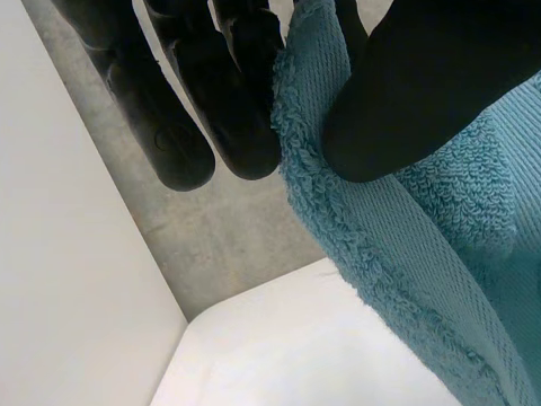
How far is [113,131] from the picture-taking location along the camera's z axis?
2.016 ft

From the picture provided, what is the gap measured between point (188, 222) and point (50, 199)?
20.6 centimetres

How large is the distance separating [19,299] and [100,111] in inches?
12.16

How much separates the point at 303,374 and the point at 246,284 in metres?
0.269

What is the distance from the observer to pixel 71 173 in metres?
0.526

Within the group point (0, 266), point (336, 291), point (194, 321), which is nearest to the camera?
point (0, 266)

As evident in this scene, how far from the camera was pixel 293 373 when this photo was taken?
1.327 ft

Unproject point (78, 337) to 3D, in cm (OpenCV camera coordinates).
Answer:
(-17.6, 12.3, 42.3)

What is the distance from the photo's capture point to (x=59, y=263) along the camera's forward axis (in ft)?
1.444

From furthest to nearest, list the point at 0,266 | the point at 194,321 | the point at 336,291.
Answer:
the point at 194,321, the point at 336,291, the point at 0,266

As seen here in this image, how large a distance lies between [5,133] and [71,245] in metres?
0.125

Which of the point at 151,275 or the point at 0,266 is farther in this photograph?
the point at 151,275

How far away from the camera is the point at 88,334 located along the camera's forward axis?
43.8 centimetres

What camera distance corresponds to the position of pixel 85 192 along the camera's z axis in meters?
0.535

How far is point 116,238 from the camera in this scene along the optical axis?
1.849ft

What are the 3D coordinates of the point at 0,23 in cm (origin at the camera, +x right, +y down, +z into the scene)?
(-30.3, -20.3, 50.8)

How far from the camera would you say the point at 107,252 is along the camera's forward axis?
20.89 inches

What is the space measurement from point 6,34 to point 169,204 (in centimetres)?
27.8

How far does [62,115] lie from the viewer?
0.555 metres

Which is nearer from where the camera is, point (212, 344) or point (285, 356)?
point (285, 356)

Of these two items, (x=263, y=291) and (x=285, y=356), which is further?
(x=263, y=291)

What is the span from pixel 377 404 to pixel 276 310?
23.5cm

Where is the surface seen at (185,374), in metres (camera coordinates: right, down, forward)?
(-0.093, 0.189, 0.501)
